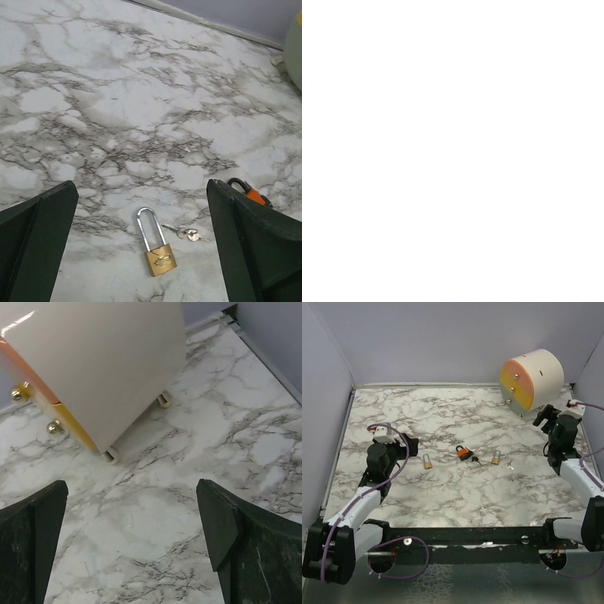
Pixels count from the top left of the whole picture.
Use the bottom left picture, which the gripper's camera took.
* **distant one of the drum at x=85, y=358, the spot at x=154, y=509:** The spot at x=154, y=509
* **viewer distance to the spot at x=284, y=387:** 38.9 cm
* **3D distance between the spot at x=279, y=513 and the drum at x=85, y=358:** 27.3 cm
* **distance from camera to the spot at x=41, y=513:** 10.8 cm
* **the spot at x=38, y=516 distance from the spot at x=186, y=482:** 25.5 cm
